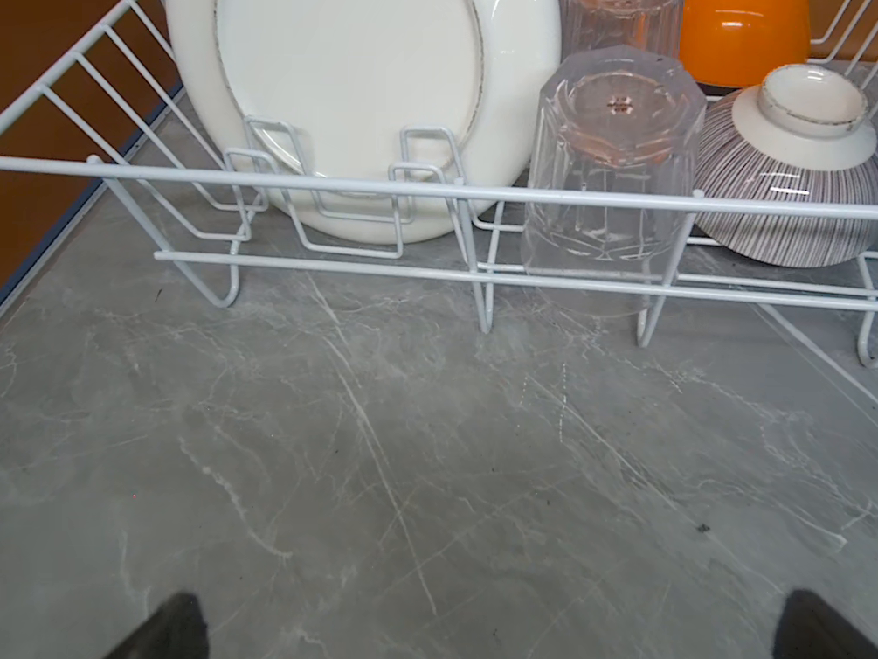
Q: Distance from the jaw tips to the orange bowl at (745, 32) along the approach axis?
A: Approximately 35.2 cm
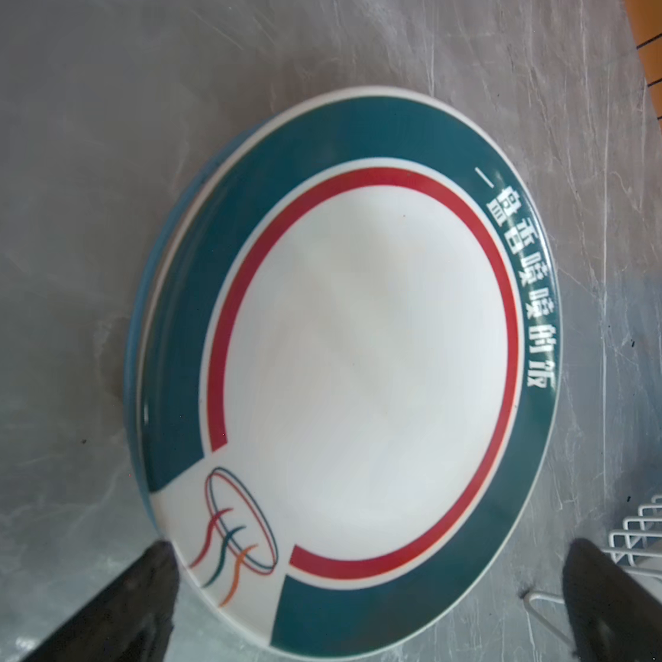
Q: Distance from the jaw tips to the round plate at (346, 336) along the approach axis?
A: Approximately 8.4 cm
